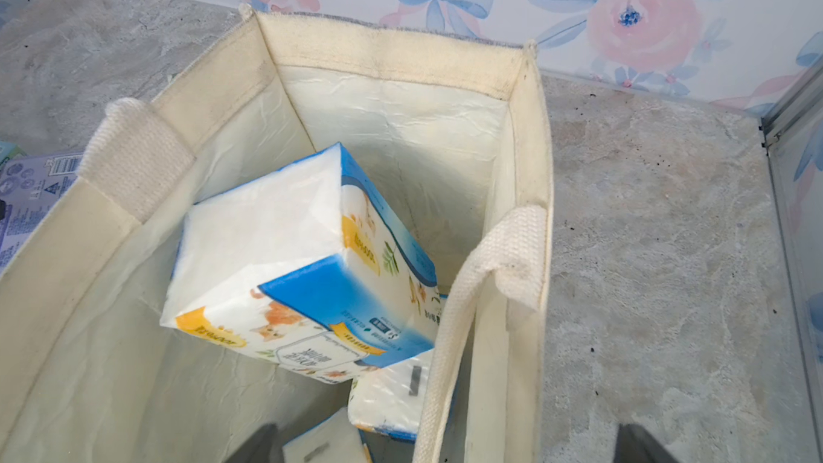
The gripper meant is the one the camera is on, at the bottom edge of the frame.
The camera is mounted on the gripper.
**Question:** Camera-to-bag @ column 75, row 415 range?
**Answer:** 6.4 in.

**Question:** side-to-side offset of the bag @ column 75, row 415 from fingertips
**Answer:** 6.1 in to the left.

